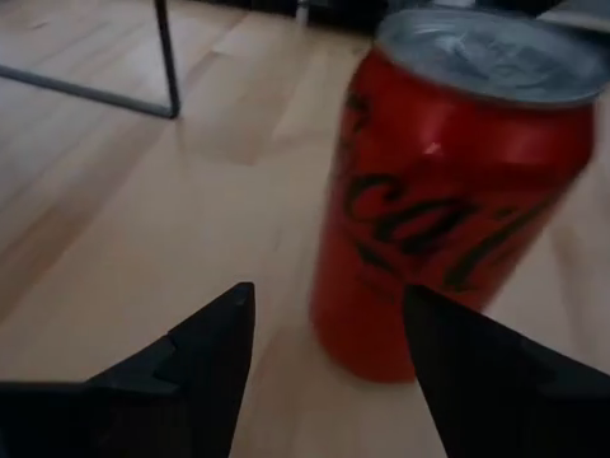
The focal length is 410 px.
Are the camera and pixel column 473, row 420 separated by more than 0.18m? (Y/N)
N
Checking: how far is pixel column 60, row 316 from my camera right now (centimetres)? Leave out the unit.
17.3
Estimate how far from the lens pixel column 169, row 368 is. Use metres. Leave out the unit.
0.062
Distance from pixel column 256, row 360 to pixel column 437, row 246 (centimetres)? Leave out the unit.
9.5
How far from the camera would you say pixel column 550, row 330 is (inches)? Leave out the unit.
7.6
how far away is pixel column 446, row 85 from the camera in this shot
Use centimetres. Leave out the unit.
8.8
